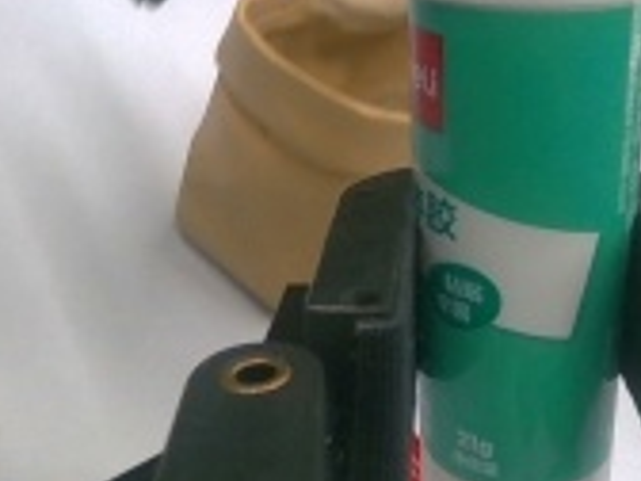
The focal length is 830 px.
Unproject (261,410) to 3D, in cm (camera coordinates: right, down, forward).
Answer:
(-0.4, 1.2, 6.3)

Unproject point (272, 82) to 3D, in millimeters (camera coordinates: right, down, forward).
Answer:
(-11, -37, 193)

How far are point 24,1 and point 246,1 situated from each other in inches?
5.35

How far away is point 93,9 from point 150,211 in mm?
107

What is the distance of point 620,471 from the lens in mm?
240

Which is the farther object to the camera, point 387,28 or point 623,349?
point 387,28

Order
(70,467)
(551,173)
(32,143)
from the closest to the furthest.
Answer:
(551,173)
(70,467)
(32,143)

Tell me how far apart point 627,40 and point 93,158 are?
211mm

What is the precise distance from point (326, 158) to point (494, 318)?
11.6 cm

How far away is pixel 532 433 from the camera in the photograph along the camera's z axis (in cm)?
9.2

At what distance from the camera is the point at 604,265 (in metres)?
0.084

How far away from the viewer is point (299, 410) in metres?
0.063

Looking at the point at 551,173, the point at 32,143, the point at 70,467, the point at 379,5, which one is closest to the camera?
the point at 551,173

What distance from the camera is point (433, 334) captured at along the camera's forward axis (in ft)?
0.308

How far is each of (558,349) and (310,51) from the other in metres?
0.172

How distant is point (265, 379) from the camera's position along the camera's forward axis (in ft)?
0.226

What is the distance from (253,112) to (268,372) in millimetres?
141

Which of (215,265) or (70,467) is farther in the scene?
(215,265)

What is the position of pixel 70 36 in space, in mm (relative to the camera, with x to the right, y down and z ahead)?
(-87, -73, 302)

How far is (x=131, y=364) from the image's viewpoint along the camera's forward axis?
21.5 centimetres

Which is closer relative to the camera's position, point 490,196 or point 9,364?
point 490,196

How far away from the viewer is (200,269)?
0.803ft

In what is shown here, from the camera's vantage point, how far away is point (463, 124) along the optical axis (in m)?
0.080
